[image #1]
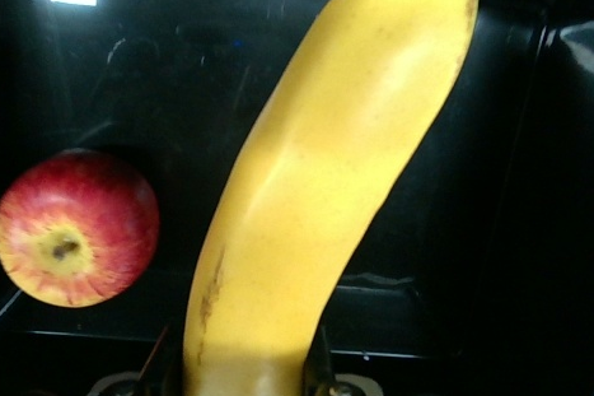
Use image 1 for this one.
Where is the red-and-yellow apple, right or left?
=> left
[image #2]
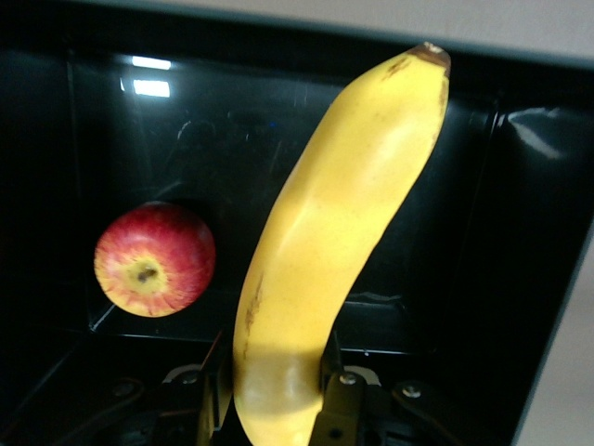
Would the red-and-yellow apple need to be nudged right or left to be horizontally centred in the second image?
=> right
